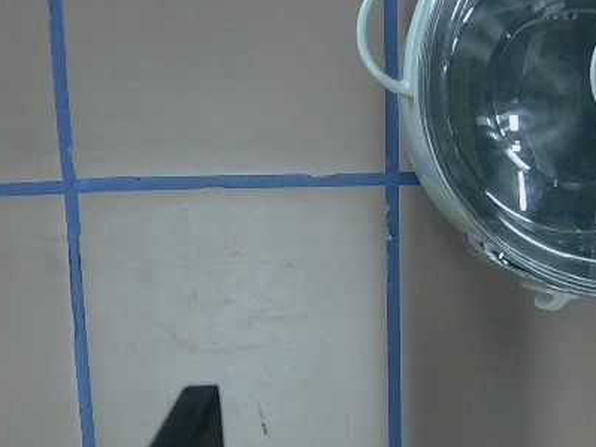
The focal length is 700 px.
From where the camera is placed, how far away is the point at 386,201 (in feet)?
1.69

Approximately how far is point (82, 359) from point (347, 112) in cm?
27.4

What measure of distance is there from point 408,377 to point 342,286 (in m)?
0.09

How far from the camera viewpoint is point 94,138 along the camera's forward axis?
0.53 m

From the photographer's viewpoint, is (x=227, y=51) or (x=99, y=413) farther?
(x=99, y=413)

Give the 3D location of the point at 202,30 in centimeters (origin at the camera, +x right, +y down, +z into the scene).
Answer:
(-6.8, -13.8, 51.4)

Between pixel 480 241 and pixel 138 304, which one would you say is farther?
pixel 138 304

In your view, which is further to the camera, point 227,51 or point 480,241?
point 227,51

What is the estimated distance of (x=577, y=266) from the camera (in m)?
0.37

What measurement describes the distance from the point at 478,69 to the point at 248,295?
0.788ft

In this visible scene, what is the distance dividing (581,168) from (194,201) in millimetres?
275

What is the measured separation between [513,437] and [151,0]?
1.386 feet

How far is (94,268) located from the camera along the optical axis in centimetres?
54.2

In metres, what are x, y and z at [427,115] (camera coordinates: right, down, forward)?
(0.070, -0.058, 0.374)

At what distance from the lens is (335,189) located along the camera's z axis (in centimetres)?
51.8

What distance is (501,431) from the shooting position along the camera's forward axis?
527 mm

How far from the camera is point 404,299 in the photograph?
0.52 meters

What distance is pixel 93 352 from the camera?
55.0 centimetres

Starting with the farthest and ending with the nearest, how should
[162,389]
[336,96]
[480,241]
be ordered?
[162,389]
[336,96]
[480,241]

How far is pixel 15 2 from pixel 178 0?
11.5 cm

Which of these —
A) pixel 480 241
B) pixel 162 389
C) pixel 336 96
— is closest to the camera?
pixel 480 241

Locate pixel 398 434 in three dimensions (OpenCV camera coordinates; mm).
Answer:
(77, 164, 535)

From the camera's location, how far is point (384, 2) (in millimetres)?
498
